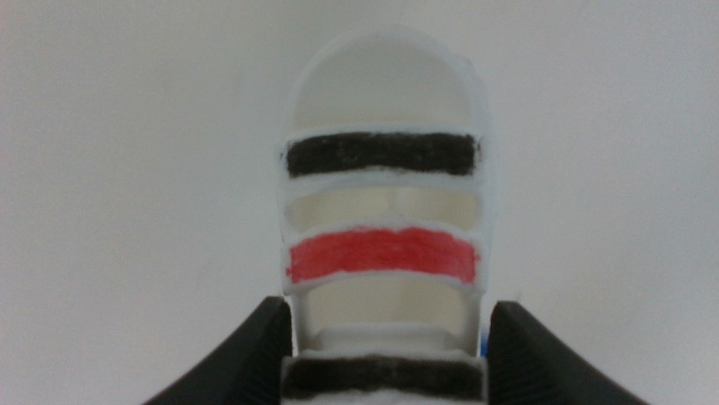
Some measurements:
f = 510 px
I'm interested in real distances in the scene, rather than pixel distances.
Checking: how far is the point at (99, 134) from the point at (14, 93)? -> Taking depth into account, the point at (99, 134) and the point at (14, 93) are 4.7 cm apart.
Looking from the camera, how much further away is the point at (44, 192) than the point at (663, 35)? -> Depth-wise, the point at (44, 192) exceeds the point at (663, 35) by 5.5 cm.
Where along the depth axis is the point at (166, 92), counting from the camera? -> In this image, the depth of the point at (166, 92) is roughly 26.3 cm.
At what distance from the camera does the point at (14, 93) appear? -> Seen from the camera, the point at (14, 93) lies at a depth of 26.5 cm.
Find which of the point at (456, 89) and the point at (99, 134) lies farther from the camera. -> Looking at the point at (456, 89) and the point at (99, 134), the one further back is the point at (99, 134).
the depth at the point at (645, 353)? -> The scene depth at the point at (645, 353) is 24.0 cm.
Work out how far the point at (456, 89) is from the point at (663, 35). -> From the point at (456, 89) to the point at (663, 35) it is 8.6 cm.
